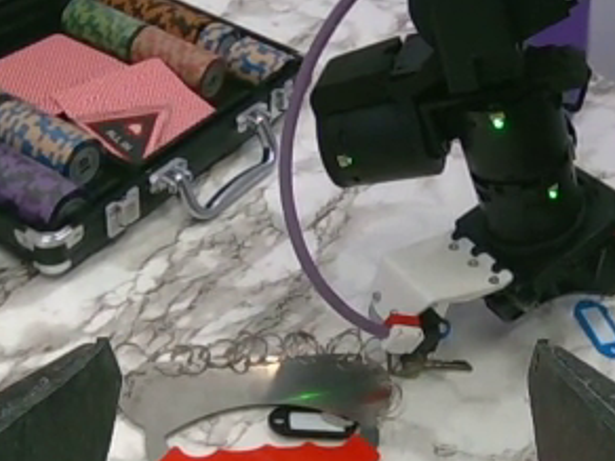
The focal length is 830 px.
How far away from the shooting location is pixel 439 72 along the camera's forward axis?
1.322 ft

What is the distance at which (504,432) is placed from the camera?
0.46 metres

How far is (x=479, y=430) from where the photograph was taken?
462mm

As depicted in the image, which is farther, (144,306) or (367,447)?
(144,306)

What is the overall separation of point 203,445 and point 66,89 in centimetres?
30.8

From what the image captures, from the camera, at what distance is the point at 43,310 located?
1.612 feet

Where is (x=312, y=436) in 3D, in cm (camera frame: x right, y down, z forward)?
(0.3, 11.1, 44.1)

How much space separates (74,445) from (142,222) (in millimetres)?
441

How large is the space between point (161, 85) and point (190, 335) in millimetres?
223

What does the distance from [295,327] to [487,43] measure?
0.21 m

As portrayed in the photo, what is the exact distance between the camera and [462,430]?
0.46 meters

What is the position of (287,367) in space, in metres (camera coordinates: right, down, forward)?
(-0.011, 0.080, 0.478)

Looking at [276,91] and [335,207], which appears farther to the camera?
[276,91]

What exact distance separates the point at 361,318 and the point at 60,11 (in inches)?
15.68

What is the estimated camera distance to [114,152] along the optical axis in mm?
578

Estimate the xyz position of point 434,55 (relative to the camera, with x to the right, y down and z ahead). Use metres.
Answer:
(0.062, -0.085, 0.402)

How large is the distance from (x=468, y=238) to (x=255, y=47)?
282 mm

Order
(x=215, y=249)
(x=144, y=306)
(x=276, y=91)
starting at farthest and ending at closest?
(x=276, y=91) > (x=215, y=249) > (x=144, y=306)

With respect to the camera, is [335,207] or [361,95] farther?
[335,207]

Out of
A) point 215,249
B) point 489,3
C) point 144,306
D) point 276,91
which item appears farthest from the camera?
point 276,91

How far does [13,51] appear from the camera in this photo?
2.166 ft

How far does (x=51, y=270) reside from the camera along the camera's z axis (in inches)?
19.74

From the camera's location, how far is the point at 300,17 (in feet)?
2.68
